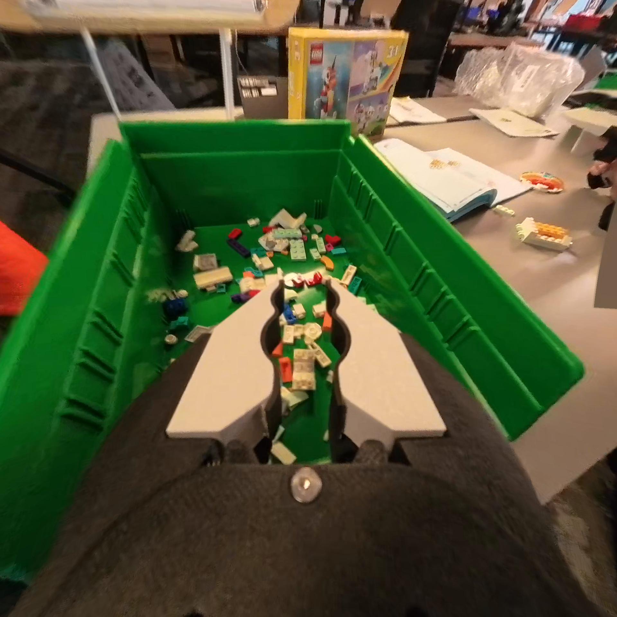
[request] Between the green bin near 417,267 and the spot at pixel 155,152, how far is it?
[reply] 24.7 cm
[request] What's the camera's distance to the green bin near 417,267?
[reply] 18.1 cm
[request] Does the spot at pixel 302,426 sit beyond the 30 cm mark from the camera? (yes/no)
[reply] No
